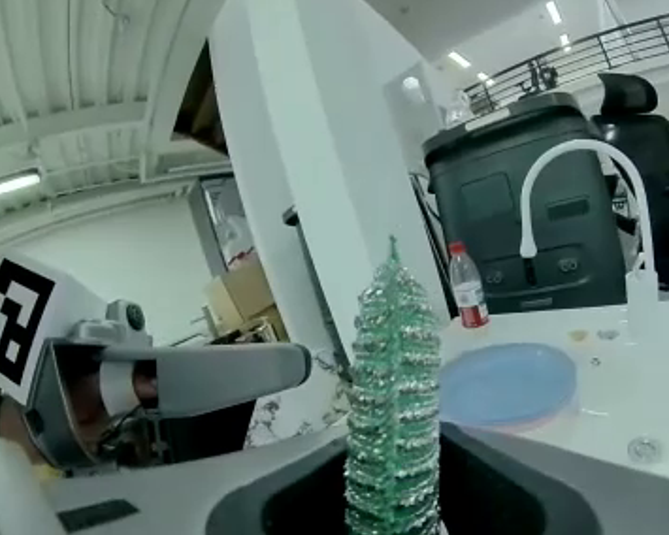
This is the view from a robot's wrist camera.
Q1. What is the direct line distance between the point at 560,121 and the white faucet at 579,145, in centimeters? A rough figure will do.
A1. 42 centimeters

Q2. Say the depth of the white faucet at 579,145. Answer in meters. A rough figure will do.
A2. Approximately 0.32 meters.

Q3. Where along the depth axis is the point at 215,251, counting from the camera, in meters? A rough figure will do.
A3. Depth: 2.32 meters.

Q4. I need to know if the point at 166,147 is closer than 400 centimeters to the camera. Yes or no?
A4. yes

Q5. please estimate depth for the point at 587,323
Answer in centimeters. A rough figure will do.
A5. Roughly 42 centimeters from the viewpoint.

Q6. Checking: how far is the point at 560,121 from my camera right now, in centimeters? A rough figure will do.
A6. Roughly 59 centimeters.

